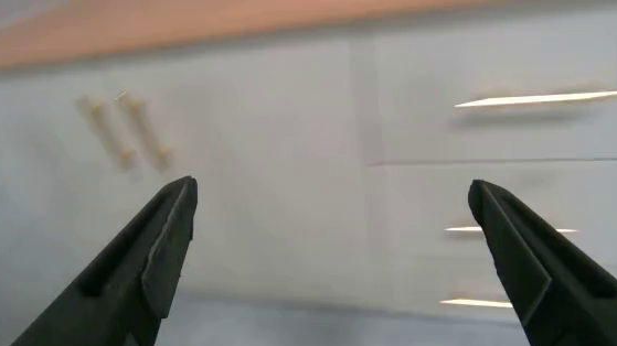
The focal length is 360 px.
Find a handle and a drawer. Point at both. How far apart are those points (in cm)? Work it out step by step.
Handle: at (92, 108), depth ≈ 60.7 cm
Drawer: at (457, 58), depth ≈ 44.2 cm
Difference across the image ≈ 54.9 cm
Depth difference = 60.7 − 44.2 = 16.5 cm
Straight-line distance = √(difference across the image² + depth difference²) = √(54.9² + 16.5²) = 57.3 cm
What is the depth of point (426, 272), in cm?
74.1
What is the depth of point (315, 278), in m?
0.838
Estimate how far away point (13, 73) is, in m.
0.588
